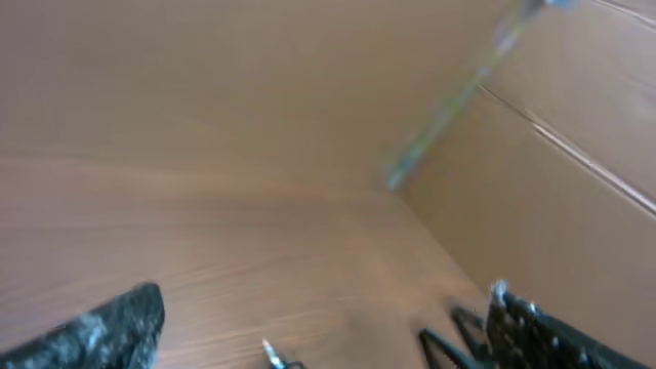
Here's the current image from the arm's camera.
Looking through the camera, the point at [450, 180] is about 1060 millimetres away.
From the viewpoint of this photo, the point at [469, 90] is 1013 millimetres away.
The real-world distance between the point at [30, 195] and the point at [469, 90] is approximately 1061 millimetres.
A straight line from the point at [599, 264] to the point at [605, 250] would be 37 millimetres long.
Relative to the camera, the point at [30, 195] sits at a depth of 482 millimetres.
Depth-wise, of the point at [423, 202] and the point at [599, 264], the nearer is the point at [599, 264].
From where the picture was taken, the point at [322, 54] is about 693 millimetres away.
